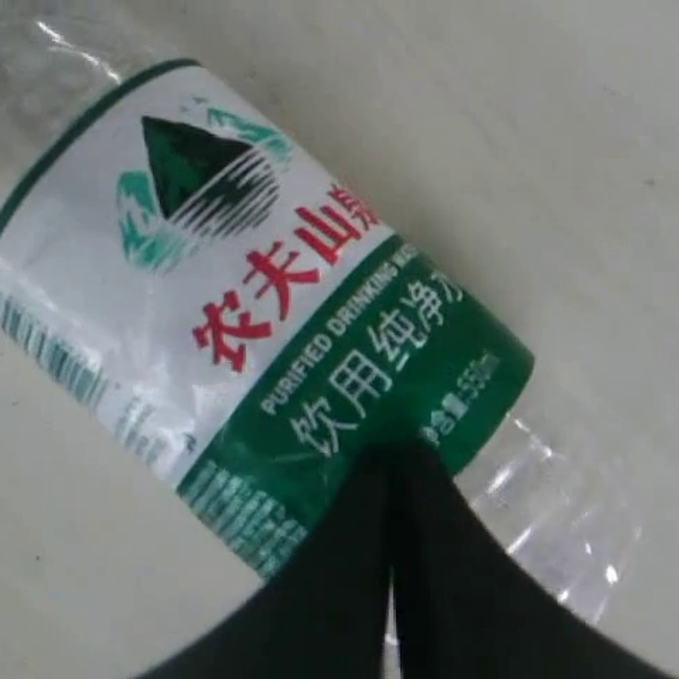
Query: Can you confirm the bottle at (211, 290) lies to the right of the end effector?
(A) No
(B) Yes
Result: A
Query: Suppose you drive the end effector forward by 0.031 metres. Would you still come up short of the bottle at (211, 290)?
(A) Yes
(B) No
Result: B
